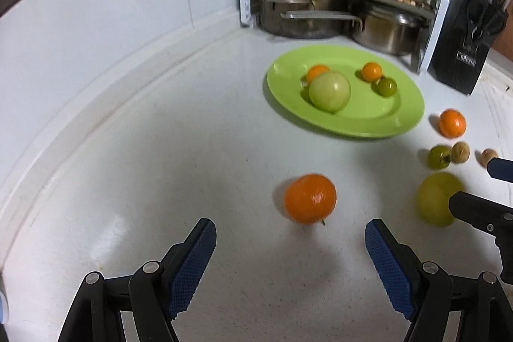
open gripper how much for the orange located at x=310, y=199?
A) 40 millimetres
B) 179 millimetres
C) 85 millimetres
A)
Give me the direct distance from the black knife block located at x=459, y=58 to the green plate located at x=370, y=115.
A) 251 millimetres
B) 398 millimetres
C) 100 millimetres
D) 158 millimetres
A)
